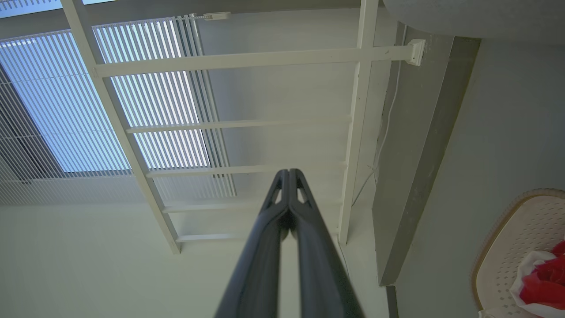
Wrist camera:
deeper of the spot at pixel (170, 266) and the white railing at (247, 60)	the spot at pixel (170, 266)
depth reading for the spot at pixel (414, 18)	32.9 cm
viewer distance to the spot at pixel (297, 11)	82.2 cm
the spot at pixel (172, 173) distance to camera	89.2 cm
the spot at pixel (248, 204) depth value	97.8 cm
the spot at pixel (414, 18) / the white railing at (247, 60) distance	46.7 cm
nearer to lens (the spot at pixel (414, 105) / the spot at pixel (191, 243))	the spot at pixel (414, 105)
